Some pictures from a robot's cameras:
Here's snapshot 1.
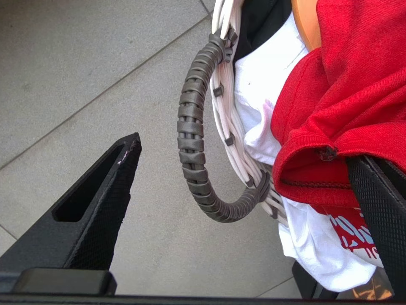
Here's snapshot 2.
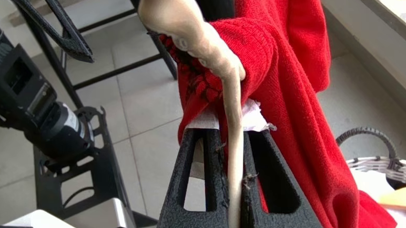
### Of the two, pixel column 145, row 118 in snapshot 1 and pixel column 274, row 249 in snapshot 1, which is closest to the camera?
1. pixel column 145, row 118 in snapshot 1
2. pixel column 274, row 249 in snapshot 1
1

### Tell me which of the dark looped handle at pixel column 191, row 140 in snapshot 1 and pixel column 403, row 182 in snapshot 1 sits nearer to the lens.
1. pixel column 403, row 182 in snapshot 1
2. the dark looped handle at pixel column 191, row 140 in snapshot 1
1

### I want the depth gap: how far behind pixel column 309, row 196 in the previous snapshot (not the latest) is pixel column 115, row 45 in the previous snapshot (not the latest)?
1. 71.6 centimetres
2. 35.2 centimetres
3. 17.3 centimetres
2

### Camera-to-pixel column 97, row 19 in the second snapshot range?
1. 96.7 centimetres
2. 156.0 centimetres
2

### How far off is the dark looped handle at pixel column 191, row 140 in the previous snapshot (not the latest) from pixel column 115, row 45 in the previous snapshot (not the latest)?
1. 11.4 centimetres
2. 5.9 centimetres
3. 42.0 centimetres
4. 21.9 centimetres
3

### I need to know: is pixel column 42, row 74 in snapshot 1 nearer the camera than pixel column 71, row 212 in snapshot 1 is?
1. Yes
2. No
2

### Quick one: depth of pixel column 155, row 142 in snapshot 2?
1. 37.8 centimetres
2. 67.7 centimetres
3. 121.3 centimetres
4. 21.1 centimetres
3

